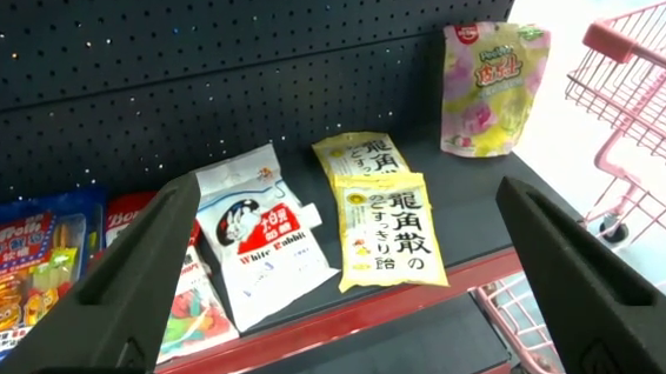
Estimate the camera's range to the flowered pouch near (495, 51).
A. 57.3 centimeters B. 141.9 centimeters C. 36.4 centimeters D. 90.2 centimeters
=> A
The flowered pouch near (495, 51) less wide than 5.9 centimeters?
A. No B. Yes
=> A
